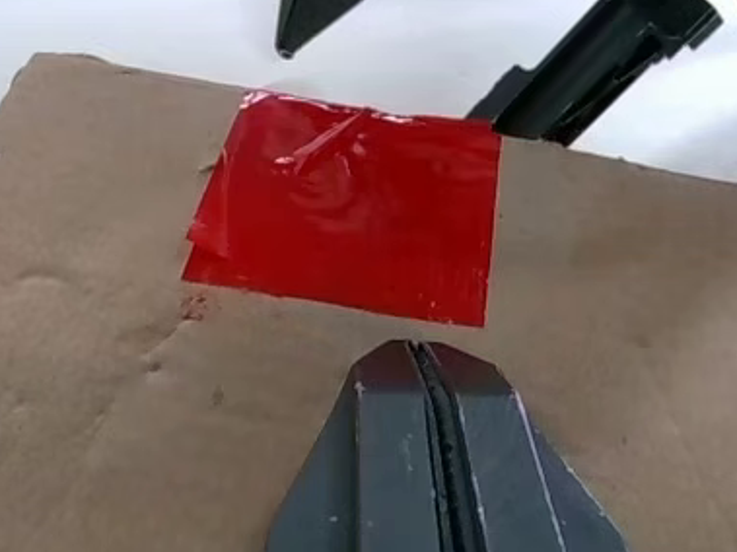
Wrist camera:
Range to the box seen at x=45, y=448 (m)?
Around 0.091 m
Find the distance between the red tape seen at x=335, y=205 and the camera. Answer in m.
Around 0.118 m
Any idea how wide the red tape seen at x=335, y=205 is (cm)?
Around 4.4 cm
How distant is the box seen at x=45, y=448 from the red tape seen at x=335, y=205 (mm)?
Around 54 mm
